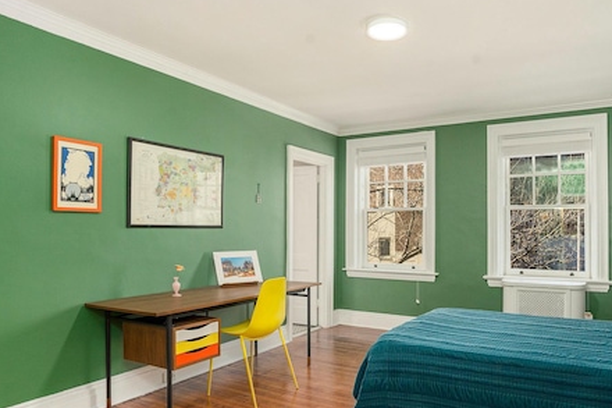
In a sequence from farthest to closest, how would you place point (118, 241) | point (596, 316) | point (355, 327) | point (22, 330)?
point (355, 327)
point (596, 316)
point (118, 241)
point (22, 330)

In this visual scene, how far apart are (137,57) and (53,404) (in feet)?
8.18

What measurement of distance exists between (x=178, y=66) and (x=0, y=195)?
1710 mm

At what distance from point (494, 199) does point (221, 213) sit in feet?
9.59

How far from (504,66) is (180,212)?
291cm

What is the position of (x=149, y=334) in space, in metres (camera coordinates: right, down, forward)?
(-1.04, 0.88, 3.34)

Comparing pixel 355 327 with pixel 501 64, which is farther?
pixel 355 327

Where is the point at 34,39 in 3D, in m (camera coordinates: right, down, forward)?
(-1.69, -1.02, 3.29)

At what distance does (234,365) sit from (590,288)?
357 cm

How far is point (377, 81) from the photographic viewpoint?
436 cm

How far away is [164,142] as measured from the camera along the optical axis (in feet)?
13.4

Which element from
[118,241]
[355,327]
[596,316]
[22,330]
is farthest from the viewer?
[355,327]

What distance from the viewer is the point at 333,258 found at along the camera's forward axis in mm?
6103

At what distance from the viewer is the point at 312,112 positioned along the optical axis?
5527 mm

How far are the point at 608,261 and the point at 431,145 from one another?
2252 millimetres

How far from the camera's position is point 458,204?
543 cm

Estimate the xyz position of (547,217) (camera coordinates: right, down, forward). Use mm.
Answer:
(2605, 148, 4992)

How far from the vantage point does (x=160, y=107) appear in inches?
160

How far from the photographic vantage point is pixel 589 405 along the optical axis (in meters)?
2.23

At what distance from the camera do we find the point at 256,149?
497 centimetres

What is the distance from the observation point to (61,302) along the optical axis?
3.34 metres

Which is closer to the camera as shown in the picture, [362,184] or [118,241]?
[118,241]

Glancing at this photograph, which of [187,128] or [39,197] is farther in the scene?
[187,128]
